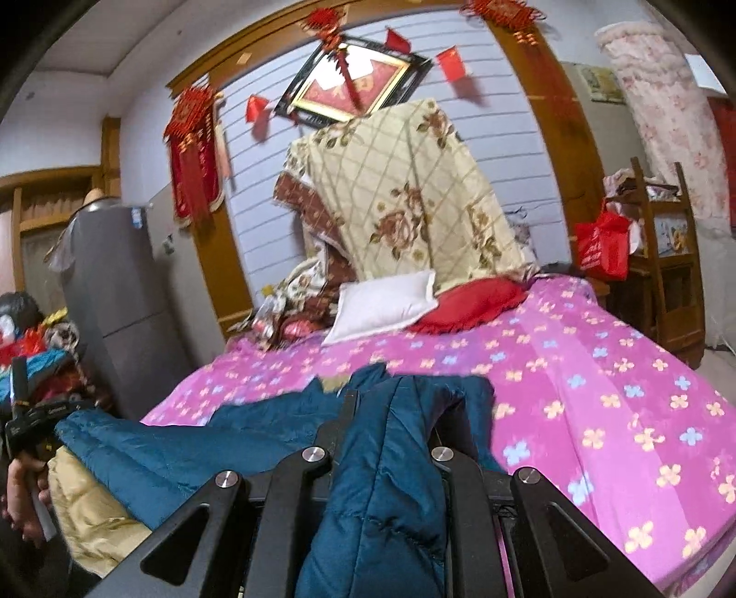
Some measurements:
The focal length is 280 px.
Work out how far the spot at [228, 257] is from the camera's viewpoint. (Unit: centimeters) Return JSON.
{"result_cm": 152.0}
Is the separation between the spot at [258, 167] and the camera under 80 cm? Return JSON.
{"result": false}
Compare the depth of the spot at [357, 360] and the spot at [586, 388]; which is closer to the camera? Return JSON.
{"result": "spot at [586, 388]"}
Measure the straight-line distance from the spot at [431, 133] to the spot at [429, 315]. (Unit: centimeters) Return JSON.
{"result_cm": 83.9}
